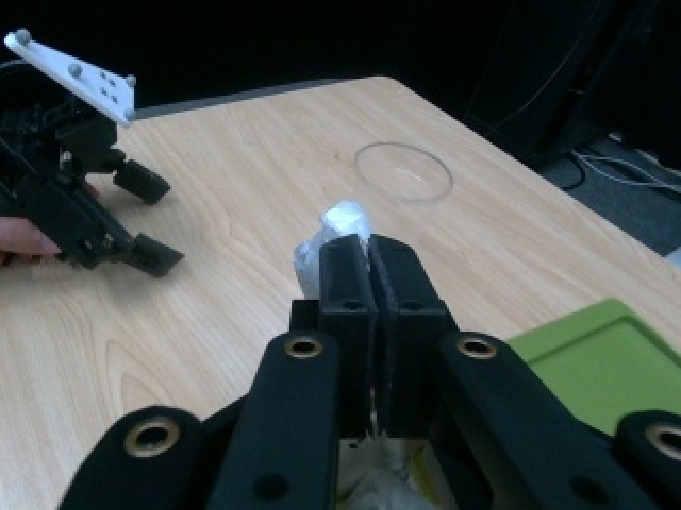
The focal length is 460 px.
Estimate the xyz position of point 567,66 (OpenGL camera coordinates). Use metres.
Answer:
(0.679, 0.566, -1.418)

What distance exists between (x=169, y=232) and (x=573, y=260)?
14.27 inches

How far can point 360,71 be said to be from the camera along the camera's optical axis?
71.66 inches

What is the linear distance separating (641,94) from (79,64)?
2.266 metres

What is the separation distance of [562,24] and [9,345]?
1.549m

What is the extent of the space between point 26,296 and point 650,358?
0.355 m

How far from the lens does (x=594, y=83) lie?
4.899 ft

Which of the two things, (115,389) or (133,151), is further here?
(133,151)

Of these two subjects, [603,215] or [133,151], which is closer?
[133,151]

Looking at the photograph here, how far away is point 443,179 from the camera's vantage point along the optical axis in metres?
0.335

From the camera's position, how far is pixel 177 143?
455 mm

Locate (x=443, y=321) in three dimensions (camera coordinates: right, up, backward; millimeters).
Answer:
(17, -11, -79)

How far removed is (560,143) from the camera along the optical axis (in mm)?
1675

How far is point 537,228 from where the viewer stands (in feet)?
1.528

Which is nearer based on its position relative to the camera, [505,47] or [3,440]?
[3,440]

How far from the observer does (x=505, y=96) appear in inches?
62.03

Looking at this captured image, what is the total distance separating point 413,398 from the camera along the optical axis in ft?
0.268
